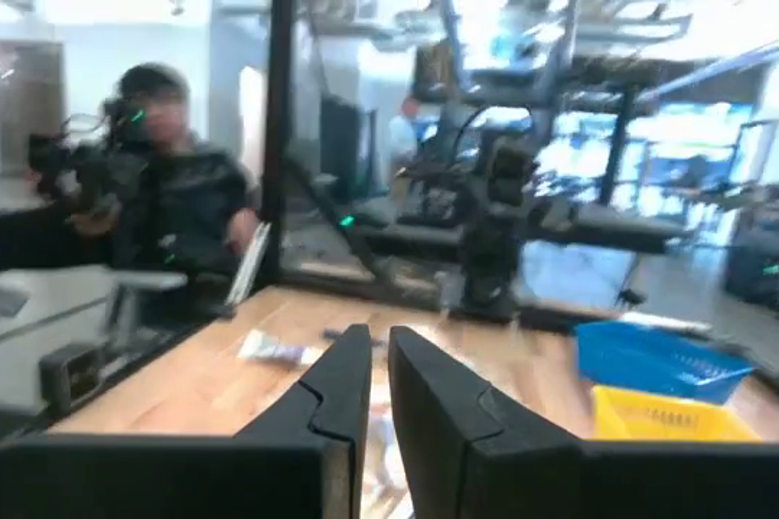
the yellow bin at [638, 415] lateral side vs the fingertips: Right.
the yellow bin approach depth from the jaw tips: 26.4 centimeters.
